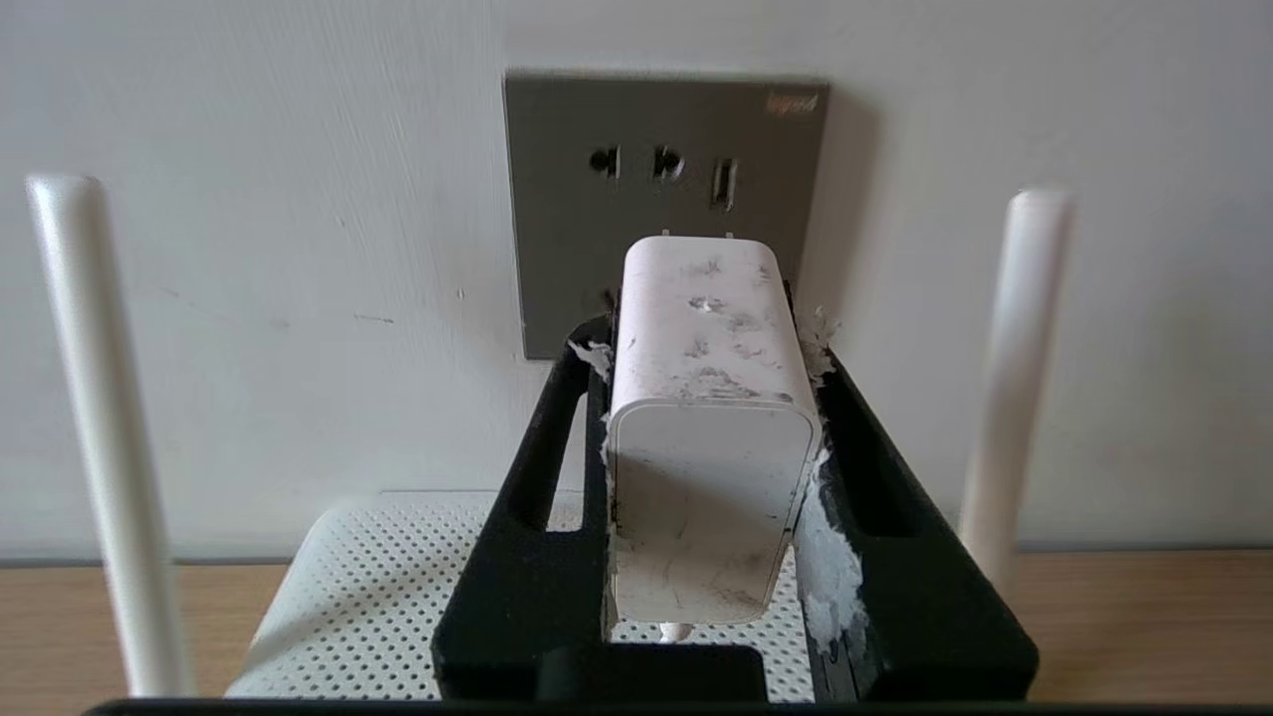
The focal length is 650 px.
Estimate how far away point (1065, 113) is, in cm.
18.2
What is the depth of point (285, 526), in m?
0.247
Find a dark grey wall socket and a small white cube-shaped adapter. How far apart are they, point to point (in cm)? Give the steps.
Dark grey wall socket: pixel (647, 155), depth ≈ 17.6 cm
Small white cube-shaped adapter: pixel (713, 439), depth ≈ 8.8 cm
Offset in the image plane ≈ 6.8 cm
Depth offset = 17.6 − 8.8 = 8.8 cm
Distance = √(offset in the image plane² + depth offset²) = √(6.8² + 8.8²) = 11.1 cm
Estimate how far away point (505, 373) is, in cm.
21.8
